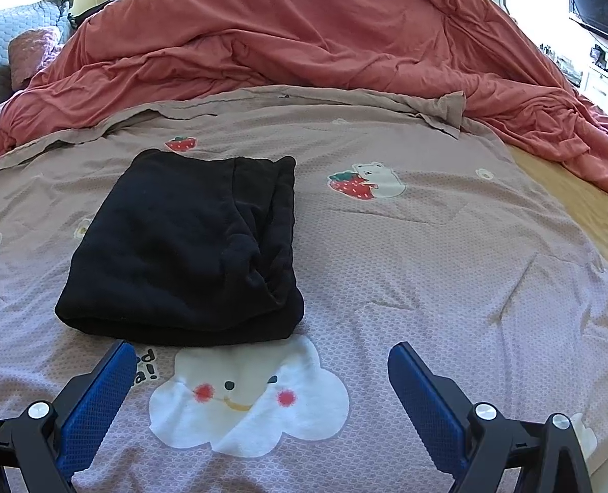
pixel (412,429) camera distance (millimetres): 177
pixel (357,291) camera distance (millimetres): 264
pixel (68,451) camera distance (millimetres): 48
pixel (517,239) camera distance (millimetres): 323
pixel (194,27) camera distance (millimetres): 527
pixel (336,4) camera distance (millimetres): 572
